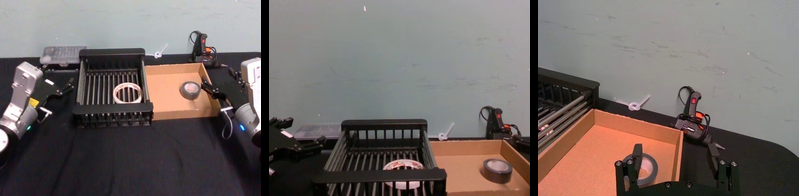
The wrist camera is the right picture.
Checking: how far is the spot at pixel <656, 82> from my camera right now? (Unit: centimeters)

Approx. 40.5 centimeters

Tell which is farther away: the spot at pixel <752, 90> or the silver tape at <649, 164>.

The spot at pixel <752, 90>

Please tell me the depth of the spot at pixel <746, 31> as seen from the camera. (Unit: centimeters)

Approx. 31.6 centimeters

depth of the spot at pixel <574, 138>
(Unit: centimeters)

Approx. 29.4 centimeters

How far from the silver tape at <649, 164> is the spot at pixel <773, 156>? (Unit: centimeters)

Approx. 28.9 centimeters

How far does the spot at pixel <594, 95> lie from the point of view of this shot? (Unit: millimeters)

Approx. 334 millimeters

